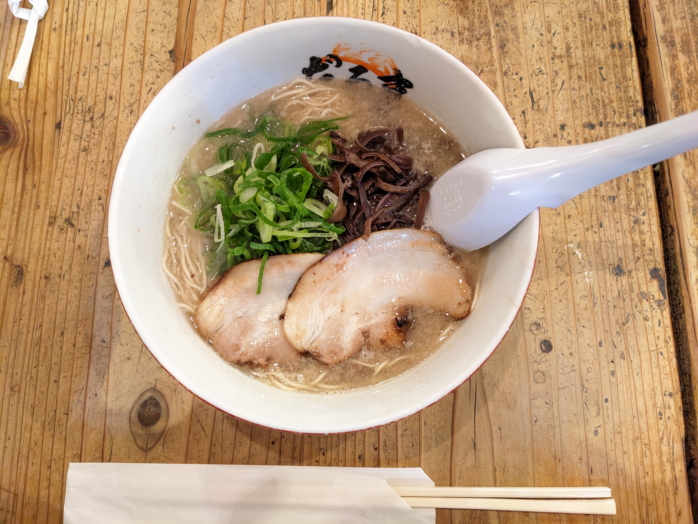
the chashu pork slice seen at column 373, row 293 span across (centimeters): 6
the chashu pork slice seen at column 373, row 293 real-world length (centimeters): 10
line length the wooden chopstick seen at column 504, row 492 to the chashu pork slice seen at column 373, row 293 (centimeters): 12
